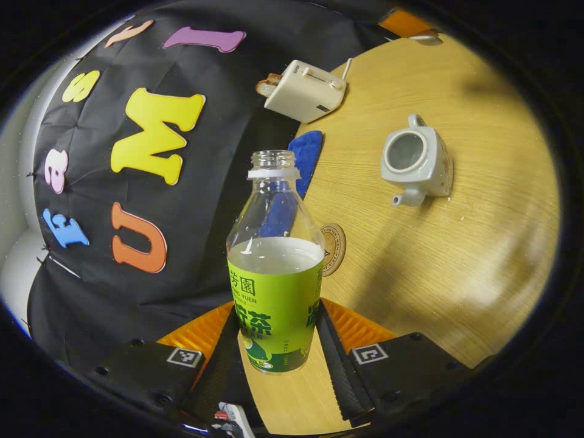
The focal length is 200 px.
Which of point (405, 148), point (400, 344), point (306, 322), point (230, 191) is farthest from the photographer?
point (230, 191)

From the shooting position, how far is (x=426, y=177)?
4.65 inches

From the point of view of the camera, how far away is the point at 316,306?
0.11 m

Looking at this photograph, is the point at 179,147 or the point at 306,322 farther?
the point at 179,147

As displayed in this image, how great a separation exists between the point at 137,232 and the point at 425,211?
2.630ft

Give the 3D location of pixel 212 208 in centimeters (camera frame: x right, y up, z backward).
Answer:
(-25.6, 4.0, -58.6)

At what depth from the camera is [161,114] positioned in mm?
413

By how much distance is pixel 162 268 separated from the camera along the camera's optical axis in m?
0.60

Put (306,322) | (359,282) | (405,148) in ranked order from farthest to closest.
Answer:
1. (359,282)
2. (405,148)
3. (306,322)

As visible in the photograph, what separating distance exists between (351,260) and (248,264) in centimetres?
19.4

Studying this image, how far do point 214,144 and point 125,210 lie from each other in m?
0.43

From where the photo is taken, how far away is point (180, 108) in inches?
16.76

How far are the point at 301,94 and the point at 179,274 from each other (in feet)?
2.53

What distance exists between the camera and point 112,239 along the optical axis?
0.52 m

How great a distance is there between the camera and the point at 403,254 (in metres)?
0.18

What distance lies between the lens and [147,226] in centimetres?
55.4

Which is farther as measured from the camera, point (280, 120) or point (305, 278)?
point (280, 120)

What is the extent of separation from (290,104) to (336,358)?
0.52m

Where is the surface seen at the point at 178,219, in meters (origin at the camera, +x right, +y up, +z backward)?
(-0.379, 0.001, -0.573)

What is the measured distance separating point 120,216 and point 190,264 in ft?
1.16

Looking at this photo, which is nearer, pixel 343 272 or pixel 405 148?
pixel 405 148

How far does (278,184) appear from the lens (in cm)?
9.9

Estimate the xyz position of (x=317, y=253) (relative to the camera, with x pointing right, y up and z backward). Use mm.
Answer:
(13, -21, -100)
